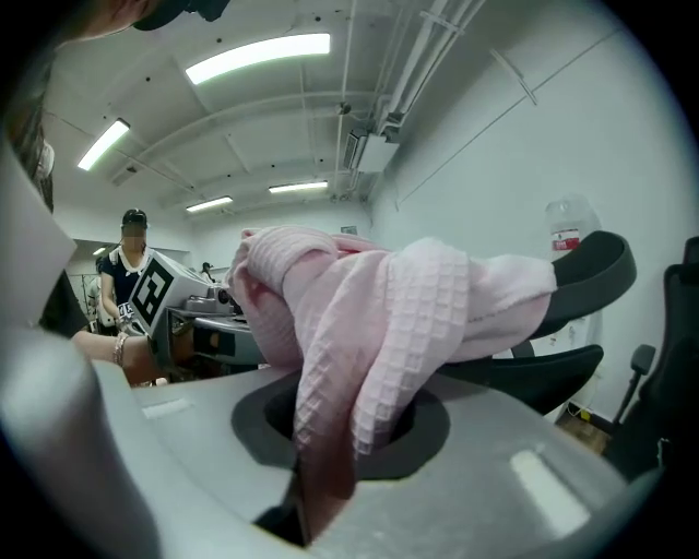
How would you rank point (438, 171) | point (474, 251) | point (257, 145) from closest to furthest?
point (474, 251) < point (438, 171) < point (257, 145)

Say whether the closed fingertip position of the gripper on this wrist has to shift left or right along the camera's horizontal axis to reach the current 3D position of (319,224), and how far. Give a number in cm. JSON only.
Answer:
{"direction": "left", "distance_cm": 76.4}

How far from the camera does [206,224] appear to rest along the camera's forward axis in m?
3.786

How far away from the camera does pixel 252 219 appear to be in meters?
3.989

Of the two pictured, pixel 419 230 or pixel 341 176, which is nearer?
pixel 419 230

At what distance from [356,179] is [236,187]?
107.83 inches

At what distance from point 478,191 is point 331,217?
3611 millimetres

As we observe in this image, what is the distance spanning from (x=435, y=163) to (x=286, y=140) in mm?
2446

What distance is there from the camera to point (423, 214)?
2.104 m

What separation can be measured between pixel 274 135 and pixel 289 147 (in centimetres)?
40.5

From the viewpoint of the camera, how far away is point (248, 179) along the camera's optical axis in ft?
9.810

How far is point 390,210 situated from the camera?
3.127m

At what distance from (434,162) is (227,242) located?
495.0 cm

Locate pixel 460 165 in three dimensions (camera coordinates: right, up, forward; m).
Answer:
(1.115, 1.109, 1.270)

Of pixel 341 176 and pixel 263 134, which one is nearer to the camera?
pixel 263 134

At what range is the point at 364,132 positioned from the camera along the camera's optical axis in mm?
1900

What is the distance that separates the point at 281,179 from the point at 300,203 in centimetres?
104.2

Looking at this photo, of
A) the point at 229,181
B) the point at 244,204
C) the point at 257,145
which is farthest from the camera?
the point at 244,204

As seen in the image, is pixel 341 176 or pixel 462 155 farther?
pixel 341 176

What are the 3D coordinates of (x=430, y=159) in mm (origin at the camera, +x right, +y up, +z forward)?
(1031, 1461, 1683)

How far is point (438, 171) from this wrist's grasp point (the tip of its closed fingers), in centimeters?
225.6

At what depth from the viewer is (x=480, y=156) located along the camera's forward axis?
1.016 meters

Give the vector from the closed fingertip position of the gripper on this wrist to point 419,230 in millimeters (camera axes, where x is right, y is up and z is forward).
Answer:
(1050, 719, 2141)

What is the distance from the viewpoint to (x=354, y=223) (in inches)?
171.67

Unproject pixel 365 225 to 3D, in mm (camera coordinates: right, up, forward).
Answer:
(465, 1408, 4407)

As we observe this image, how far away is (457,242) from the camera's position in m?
1.568
